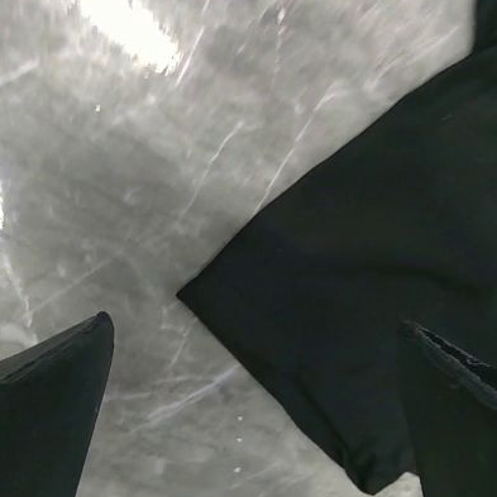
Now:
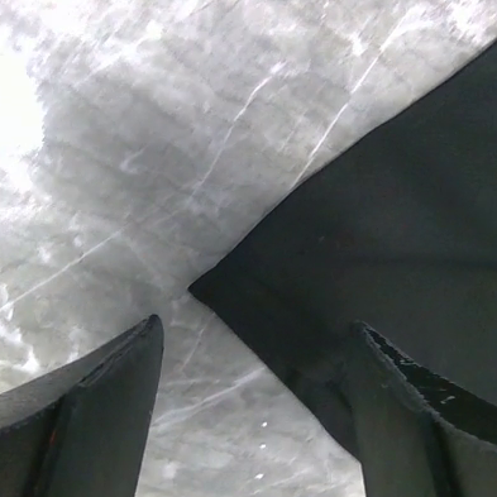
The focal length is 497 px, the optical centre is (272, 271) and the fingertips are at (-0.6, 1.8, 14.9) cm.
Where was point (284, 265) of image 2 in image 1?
[251, 274]
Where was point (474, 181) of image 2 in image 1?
[392, 204]
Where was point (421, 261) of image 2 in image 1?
[358, 267]
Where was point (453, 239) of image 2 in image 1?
[380, 250]
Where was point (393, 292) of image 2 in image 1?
[338, 294]
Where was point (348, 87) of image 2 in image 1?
[293, 138]
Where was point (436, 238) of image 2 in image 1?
[368, 249]
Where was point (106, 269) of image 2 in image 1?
[110, 281]
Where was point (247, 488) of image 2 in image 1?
[226, 483]
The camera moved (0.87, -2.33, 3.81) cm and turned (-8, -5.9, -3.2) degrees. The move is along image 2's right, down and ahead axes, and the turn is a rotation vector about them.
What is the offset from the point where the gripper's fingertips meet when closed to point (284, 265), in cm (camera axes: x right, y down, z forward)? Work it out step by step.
In image 1: (251, 274)
Lens distortion: small
Corrected for the turn = (251, 274) rotated by (8, 5.9, 3.2) degrees = (304, 204)
Disparity in y = 204 - 265 = -61 px
Pixels from centre = 204 - 271 = -67 px
Depth = (focal length × move down - pixels from centre × move ahead) / disparity = (497 × (-2.33) - (-67) × 3.81) / (-61) = (-1158.01 - (-255.27)) / (-61) = -902.74 / (-61) = 14.8 cm
Right of the camera = (x - centre x) × depth / focal length = (284 - 272) × 14.8 / 497 = 0.4 cm
Down from the camera = (y - centre y) × depth / focal length = (265 - 271) × 14.8 / 497 = -0.2 cm
From the fingertips = (right, down, depth) - fingertips = (0.4, -0.2, 14.8) - (-0.6, 1.8, 14.9) = (1.0, -2.0, -0.1) cm
Between the fingers? maybe
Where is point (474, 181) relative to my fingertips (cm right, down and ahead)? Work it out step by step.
In image 1: (392, 204)
Lens distortion: small
Corrected for the turn = (392, 204) rotated by (8, 5.9, 3.2) degrees = (458, 137)
Disparity in y = 137 - 181 = -44 px
Pixels from centre = 137 - 271 = -134 px
Depth = (focal length × move down - pixels from centre × move ahead) / disparity = (497 × (-2.33) - (-134) × 3.81) / (-44) = (-1158.01 - (-510.54)) / (-44) = -647.47 / (-44) = 14.7 cm
Right of the camera = (x - centre x) × depth / focal length = (474 - 272) × 14.7 / 497 = 6.0 cm
Down from the camera = (y - centre y) × depth / focal length = (181 - 271) × 14.7 / 497 = -2.7 cm
From the fingertips = (right, down, depth) - fingertips = (6.0, -2.7, 14.7) - (-0.6, 1.8, 14.9) = (6.6, -4.5, -0.2) cm
Between the fingers? no
